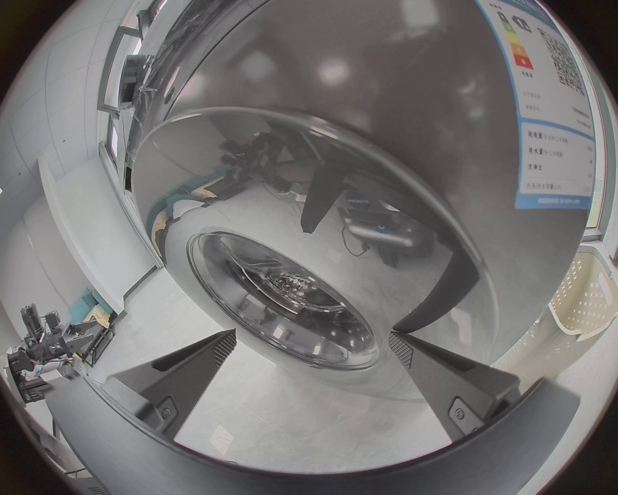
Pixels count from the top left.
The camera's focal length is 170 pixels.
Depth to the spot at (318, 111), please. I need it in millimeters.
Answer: It's 53 millimeters away.
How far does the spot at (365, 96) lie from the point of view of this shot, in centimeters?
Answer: I'd say 4.3 centimeters.
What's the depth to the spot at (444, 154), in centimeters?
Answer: The depth is 4.4 centimeters.
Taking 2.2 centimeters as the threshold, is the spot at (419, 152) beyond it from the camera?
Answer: Yes
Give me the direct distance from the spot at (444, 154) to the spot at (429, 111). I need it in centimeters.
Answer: 1.6 centimeters or so.
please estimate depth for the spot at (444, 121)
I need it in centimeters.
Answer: Somewhere near 3.8 centimeters.
